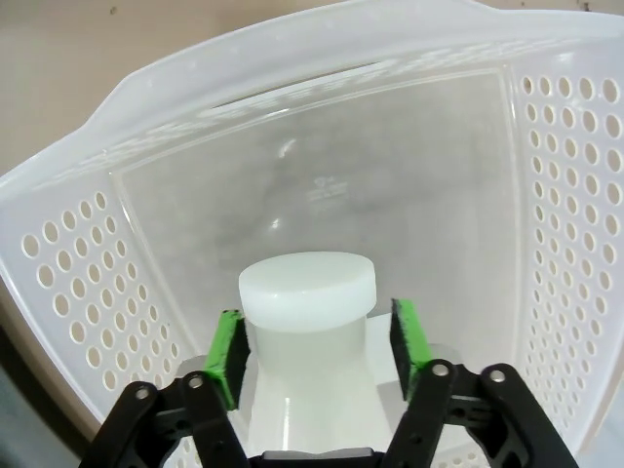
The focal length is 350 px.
Find the distance between the flask @ (307, 283) and the surface at (55, 322). I need it in inches. Leave out the unit.
3.6
What's the depth of the surface at (24, 300) in this frame in inches? Leave out the unit.
3.5
What depth does the camera see the flask @ (307, 283) at in inches? Leave out the unit.
4.8
What distance is the surface at (58, 154) from the camera at in inches? Leave out the unit.
2.8
Depth order question: does the surface at (526, 117) come after the surface at (55, 322) going away from the camera? Answer yes or no.
yes
What distance separates the surface at (577, 393) from the camera in inches? Leave out the unit.
5.1
How far apart, point to point, are the surface at (526, 117) and the surface at (577, 393) in inches? Leave out the unit.
5.4
depth of the surface at (489, 358)
I need it in inches. Leave out the unit.
7.6
